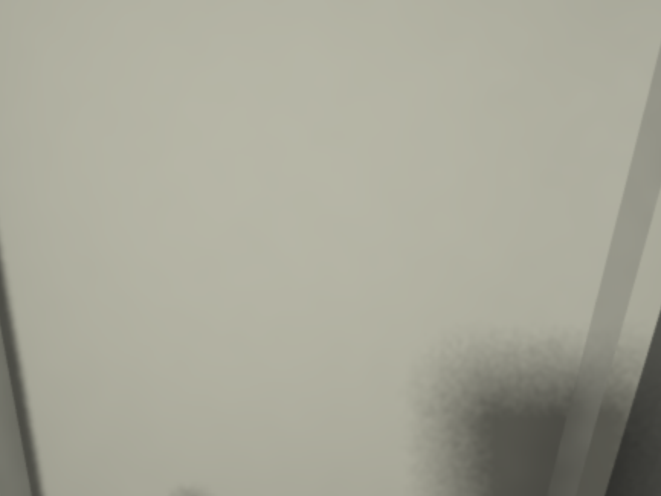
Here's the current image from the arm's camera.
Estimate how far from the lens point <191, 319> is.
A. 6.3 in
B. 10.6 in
A.

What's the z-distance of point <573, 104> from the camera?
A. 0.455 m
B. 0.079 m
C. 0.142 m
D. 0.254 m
C.

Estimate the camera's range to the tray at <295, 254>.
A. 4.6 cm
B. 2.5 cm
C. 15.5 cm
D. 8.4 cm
C.

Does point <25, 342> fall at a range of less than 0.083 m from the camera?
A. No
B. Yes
A.

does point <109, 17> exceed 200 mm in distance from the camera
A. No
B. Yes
A.

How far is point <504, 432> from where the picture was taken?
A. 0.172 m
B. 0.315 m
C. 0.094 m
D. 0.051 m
A.

